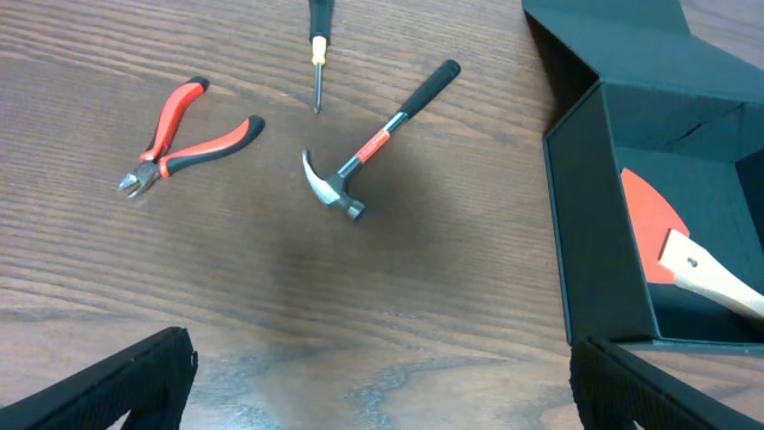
- the screwdriver distance from fingertips: 0.32 meters.
- side offset from the fingertips to the pliers: Left by 0.16 meters.
- forward fingertip travel left to the wooden handle: 0.18 meters.
- required lateral move for the hammer: Left.
- gripper lateral delta to the wooden handle: Right by 0.25 meters.
- the pliers forward offset from fingertips along the approach axis: 0.19 meters.
